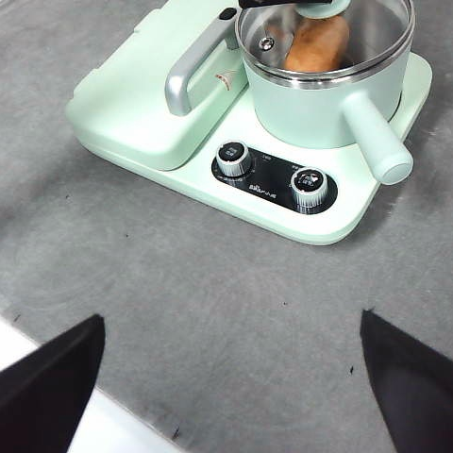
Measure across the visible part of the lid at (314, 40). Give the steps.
True size ~ 14.8 cm
Endpoints: (238, 40), (411, 40)
Size in the image = 411 - 238 = 173 px
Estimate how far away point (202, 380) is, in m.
0.39
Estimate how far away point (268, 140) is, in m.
0.45
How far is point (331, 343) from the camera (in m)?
0.38
